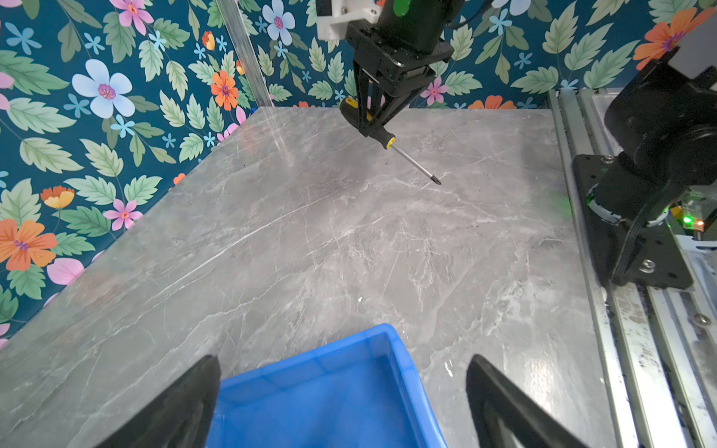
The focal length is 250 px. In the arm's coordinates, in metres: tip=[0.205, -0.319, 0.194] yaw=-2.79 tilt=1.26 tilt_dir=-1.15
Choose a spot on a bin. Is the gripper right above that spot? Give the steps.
Bin: pixel (329, 396)
Going straight down, the gripper lands at: (387, 438)
Gap right in the image ≈ -0.052 m
Gap up in the image ≈ 0.032 m
Image right, in the arm's axes = (cos(yaw), sin(yaw)) = (cos(-2.79), sin(-2.79)) = (-0.939, -0.344)
Image up, in the arm's axes = (-sin(yaw), cos(yaw)) = (0.344, -0.939)
Move = gap right × image right + gap up × image up = -0.052 × (-0.939, -0.344) + 0.032 × (0.344, -0.939) = (0.060, -0.012) m
Goal = tip + move = (0.205, -0.319) + (0.060, -0.012) = (0.265, -0.331) m
Length of the move = √(0.060² + (-0.012)²) = 0.061 m
Lined up (within 0.02 m)? 0.061 ≥ 0.02, so no
